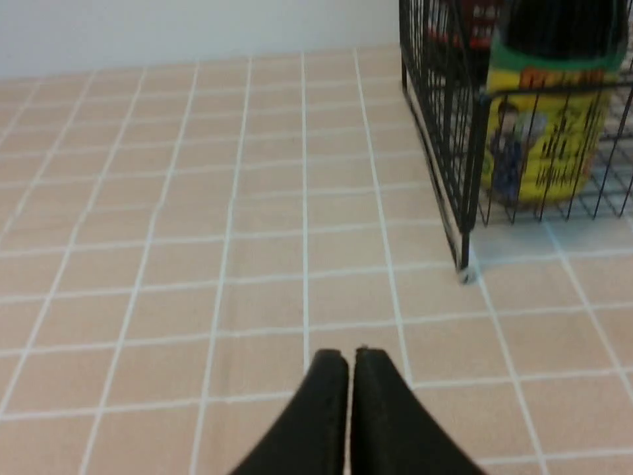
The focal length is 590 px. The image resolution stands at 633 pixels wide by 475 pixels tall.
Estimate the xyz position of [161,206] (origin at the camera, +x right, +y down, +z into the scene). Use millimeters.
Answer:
(-100, -20, 392)

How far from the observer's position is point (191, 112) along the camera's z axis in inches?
19.09

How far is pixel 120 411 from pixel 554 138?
25.1 centimetres

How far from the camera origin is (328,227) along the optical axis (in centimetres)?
36.4

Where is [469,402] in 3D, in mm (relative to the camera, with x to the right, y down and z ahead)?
(69, 74, 266)

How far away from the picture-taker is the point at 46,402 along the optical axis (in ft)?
0.92

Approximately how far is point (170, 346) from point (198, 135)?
204 millimetres

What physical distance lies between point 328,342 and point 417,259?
0.252ft

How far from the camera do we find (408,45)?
453 millimetres

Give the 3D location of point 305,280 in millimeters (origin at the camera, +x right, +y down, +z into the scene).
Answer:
(-6, 24, 331)

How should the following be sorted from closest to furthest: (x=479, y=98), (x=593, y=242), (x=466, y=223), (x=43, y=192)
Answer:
1. (x=479, y=98)
2. (x=466, y=223)
3. (x=593, y=242)
4. (x=43, y=192)

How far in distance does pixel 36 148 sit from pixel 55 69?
0.14 meters

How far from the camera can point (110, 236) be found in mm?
371

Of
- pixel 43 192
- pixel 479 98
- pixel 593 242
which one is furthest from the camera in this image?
pixel 43 192

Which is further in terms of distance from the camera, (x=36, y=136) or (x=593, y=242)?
(x=36, y=136)

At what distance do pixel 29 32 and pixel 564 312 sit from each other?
49.7cm

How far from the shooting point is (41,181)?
16.65 inches

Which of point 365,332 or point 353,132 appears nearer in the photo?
point 365,332

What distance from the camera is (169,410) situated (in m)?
0.27

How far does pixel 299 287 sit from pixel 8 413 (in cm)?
15.0

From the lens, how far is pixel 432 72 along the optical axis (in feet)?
1.21

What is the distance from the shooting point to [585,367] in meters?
0.28

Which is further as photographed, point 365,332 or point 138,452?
point 365,332
